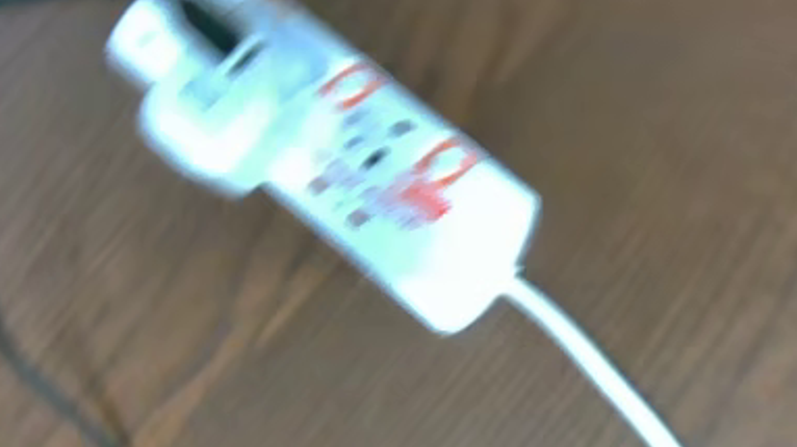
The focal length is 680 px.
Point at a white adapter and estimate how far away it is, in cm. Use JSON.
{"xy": [275, 113], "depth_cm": 25.6}
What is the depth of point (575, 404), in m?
0.274
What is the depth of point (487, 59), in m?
0.302
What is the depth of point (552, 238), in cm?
28.5
